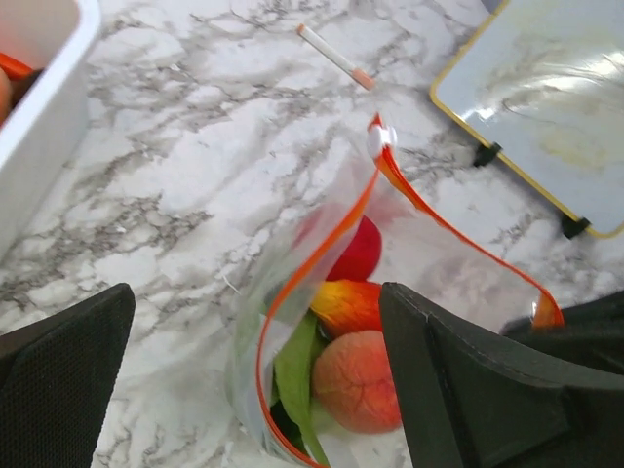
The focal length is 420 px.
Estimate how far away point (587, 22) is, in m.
0.48
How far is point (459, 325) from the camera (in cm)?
10.2
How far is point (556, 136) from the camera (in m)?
0.52
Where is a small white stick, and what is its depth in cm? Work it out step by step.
Position in the image: (311, 38)
Opposite edges: (298, 26), (373, 86)
Size in the image = √((373 − 298)² + (86 − 26)²) = 96 px
True size ≈ 12.7 cm
Depth = focal length × true size ÷ size in the image = 420 × 12.7 ÷ 96 = 55.6 cm
